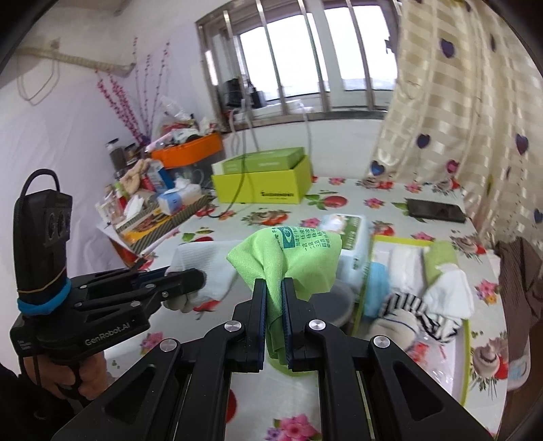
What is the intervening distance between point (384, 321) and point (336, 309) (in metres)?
0.06

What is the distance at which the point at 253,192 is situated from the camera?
58.6 cm

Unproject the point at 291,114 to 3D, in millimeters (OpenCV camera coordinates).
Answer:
(68, -379, 603)

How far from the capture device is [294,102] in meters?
0.60

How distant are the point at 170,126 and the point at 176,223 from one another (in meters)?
0.41

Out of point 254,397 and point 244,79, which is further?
point 244,79

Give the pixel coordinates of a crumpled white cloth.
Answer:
(448, 292)

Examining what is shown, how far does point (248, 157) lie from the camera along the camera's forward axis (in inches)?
22.15

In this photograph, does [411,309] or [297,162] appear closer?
[411,309]

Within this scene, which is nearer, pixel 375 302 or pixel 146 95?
pixel 375 302

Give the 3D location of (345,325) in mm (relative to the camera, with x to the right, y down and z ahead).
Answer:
(88, 112, 217)

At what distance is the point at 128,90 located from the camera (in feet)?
2.39

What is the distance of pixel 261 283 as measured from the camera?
115mm

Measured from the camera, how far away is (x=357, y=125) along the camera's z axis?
514 mm

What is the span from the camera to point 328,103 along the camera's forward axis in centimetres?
53.4

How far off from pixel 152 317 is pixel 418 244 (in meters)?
0.48

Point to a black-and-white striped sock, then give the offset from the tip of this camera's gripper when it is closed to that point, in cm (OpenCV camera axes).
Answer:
(407, 305), offset (15.5, 4.9, 6.1)

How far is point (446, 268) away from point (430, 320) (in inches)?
3.73

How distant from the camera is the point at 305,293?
132 millimetres
